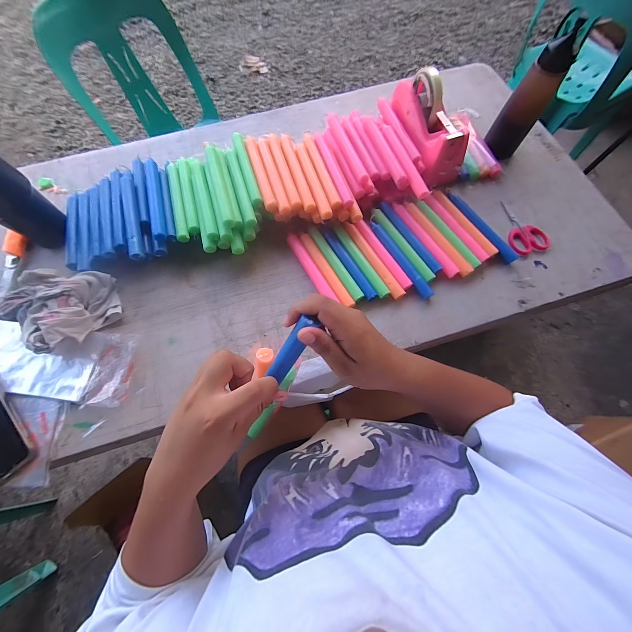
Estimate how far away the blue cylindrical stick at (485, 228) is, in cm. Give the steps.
Opposite edges: (450, 192), (511, 263)
Physical size across the line of sight ~ 16.2 cm
Size in the image = sqrt((511 - 450)**2 + (263 - 192)**2) = 94 px
Focal length ~ 270 px
Depth = focal length * physical size / size in the image = 270 * 16.2 / 94 = 46.5 cm
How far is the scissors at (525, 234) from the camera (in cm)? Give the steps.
Opposite edges: (501, 206), (550, 241)
Physical size across the line of sight ~ 10.6 cm
Size in the image = sqrt((550 - 501)**2 + (241 - 206)**2) = 60 px
Depth = focal length * physical size / size in the image = 270 * 10.6 / 60 = 47.7 cm
